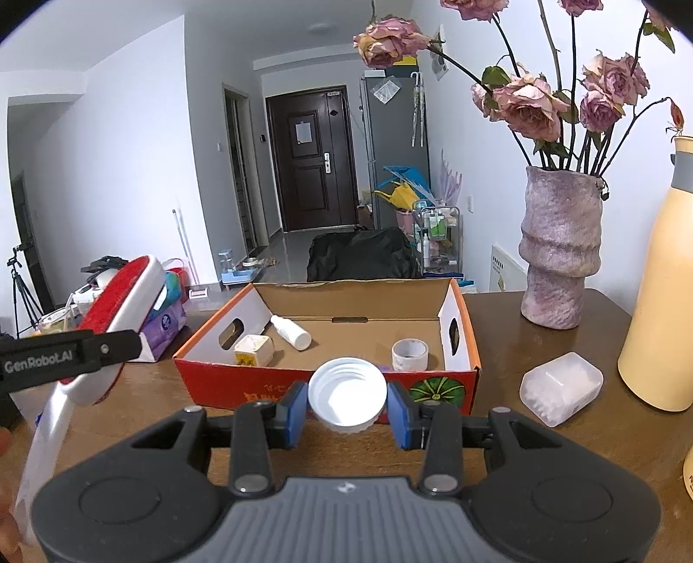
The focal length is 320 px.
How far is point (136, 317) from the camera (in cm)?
18.6
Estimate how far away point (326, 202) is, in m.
4.636
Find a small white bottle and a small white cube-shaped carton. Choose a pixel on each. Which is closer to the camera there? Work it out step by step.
Small white bottle: pixel (291, 331), depth ≈ 46.7 cm
Small white cube-shaped carton: pixel (254, 350), depth ≈ 41.7 cm
Compare the depths: 41.7 < 46.7
Closer: small white cube-shaped carton
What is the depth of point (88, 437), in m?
0.308
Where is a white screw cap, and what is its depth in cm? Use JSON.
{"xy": [348, 395], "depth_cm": 13.6}
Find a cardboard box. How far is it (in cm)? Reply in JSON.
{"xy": [461, 329], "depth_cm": 36.1}
